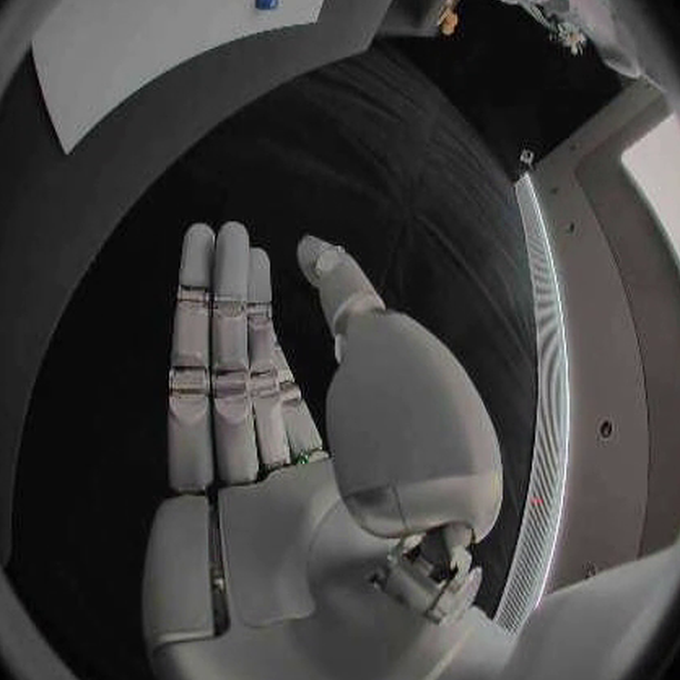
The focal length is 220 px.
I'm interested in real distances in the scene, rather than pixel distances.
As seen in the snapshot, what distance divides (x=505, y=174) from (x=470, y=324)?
2.282m

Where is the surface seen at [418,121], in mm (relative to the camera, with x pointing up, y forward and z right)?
(1250, 1226, 584)

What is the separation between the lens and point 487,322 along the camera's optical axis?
1.009m

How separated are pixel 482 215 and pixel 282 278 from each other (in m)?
1.477

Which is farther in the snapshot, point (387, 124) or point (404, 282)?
point (387, 124)

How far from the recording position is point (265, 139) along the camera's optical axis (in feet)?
2.193

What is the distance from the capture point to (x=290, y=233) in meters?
0.637

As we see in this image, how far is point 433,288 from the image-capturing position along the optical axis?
0.866m

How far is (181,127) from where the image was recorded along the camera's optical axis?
165 mm

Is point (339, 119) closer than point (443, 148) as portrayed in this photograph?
Yes

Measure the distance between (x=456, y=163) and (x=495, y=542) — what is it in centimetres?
190.2

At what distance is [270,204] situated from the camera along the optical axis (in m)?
0.627

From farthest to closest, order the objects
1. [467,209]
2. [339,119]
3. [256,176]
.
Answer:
[467,209]
[339,119]
[256,176]

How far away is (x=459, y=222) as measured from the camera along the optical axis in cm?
110.1

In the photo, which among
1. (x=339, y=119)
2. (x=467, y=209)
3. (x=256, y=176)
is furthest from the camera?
(x=467, y=209)

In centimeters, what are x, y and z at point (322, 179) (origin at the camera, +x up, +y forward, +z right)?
(48.2, 74.1, -6.0)

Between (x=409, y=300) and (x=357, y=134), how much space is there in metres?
0.712

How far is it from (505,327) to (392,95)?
146.8cm

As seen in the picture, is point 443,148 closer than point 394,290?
No

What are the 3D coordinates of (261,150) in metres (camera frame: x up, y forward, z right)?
(0.550, 0.650, -0.280)

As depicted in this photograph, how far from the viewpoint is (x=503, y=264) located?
127.1 cm

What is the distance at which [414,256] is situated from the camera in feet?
2.808

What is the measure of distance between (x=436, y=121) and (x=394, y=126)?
2.327 feet
